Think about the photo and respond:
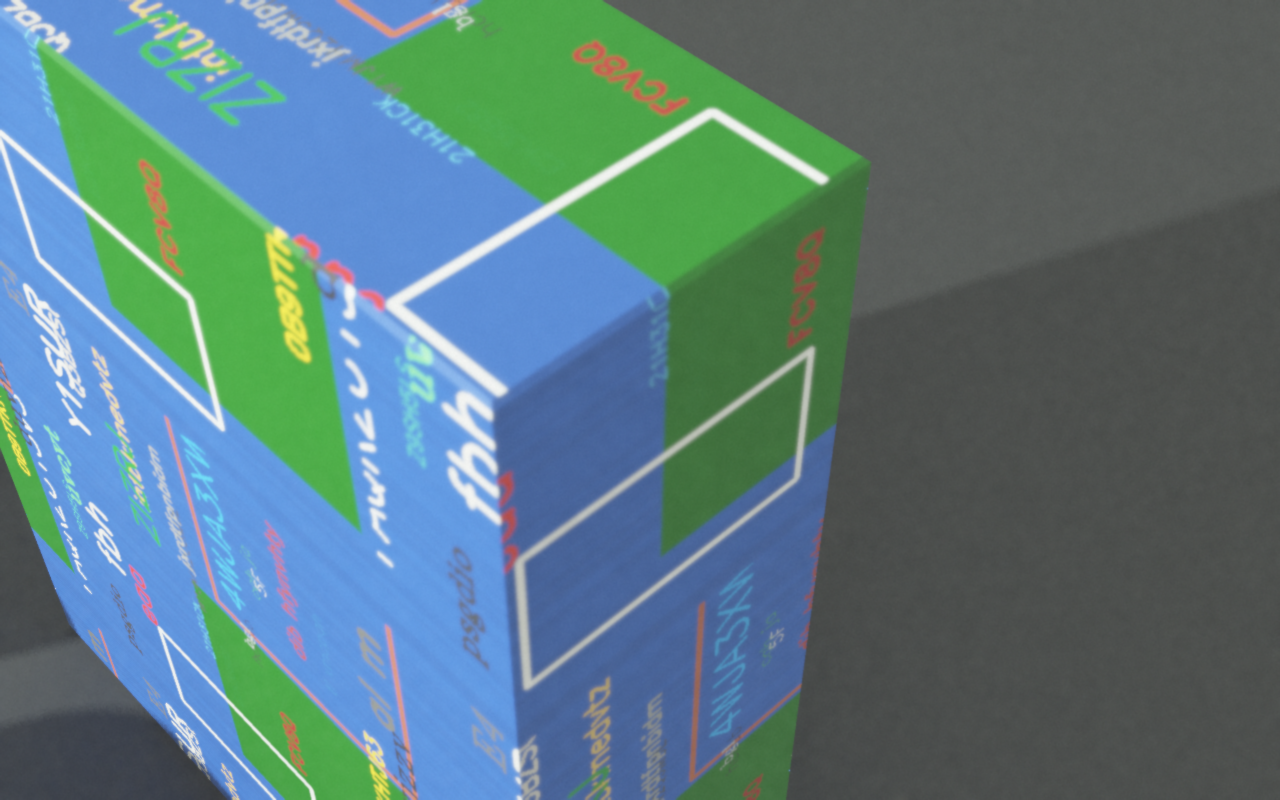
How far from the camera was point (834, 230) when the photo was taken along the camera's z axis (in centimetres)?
20.6

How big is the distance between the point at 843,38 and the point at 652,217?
0.40 m

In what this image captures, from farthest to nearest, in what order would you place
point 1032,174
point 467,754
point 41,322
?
1. point 1032,174
2. point 41,322
3. point 467,754

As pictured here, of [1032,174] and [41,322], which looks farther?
[1032,174]

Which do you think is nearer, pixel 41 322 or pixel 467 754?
pixel 467 754

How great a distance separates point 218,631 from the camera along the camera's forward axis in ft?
1.00

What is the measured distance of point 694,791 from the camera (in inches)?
10.78

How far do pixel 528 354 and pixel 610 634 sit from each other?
0.06m

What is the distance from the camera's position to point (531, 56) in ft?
0.71

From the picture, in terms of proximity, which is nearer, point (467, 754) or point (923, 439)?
point (467, 754)

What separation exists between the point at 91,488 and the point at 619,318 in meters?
0.17

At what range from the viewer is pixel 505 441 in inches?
7.08

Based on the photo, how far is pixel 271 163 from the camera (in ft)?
0.66

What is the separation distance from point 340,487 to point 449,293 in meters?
0.04

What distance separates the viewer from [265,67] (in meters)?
0.21

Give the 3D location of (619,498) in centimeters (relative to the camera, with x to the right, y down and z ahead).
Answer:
(-0.2, 1.2, 20.4)

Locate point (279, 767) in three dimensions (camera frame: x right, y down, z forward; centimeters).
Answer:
(-6.8, 6.9, 32.3)

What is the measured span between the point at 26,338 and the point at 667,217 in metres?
0.15

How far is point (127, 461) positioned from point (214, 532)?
0.091 ft

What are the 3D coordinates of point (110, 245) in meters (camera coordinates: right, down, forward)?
(-0.073, -0.021, 0.238)

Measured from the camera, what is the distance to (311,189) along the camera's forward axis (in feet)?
0.65

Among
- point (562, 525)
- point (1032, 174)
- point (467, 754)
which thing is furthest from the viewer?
point (1032, 174)

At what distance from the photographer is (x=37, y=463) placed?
34.2 cm
